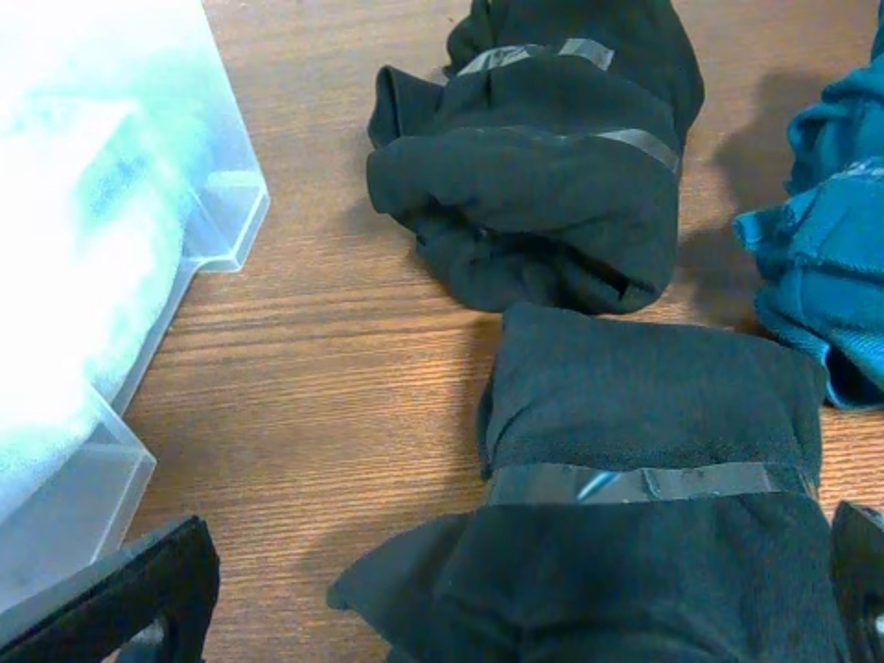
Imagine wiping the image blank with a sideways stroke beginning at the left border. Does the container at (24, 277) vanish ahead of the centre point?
yes
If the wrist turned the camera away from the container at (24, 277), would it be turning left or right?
right
